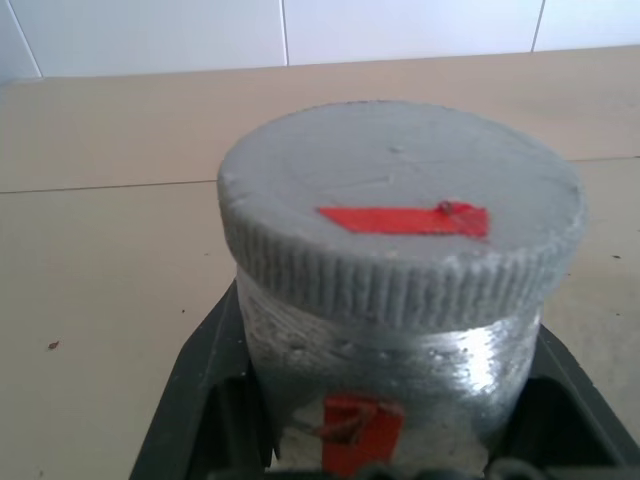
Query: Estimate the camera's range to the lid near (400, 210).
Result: 52 millimeters
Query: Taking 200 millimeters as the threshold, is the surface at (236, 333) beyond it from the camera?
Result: no
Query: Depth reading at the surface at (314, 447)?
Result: 62 millimeters
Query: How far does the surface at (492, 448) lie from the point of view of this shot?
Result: 64 millimeters
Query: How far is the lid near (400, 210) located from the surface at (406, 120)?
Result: 23 millimeters
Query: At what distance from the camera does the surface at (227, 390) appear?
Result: 60 millimeters
